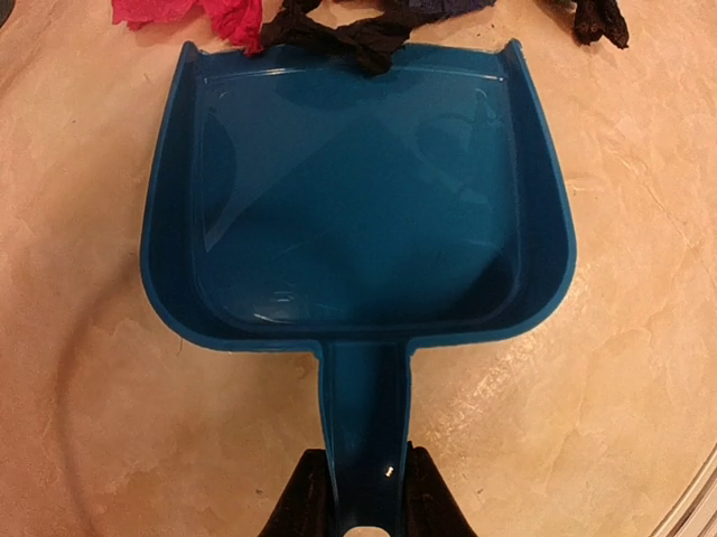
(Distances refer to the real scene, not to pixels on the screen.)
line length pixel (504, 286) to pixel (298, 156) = 7.8cm
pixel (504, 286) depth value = 11.9cm
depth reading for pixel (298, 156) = 12.4cm
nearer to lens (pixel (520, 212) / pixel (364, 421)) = pixel (364, 421)
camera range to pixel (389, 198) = 12.3cm
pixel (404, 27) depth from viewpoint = 11.9cm
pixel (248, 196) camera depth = 12.2cm
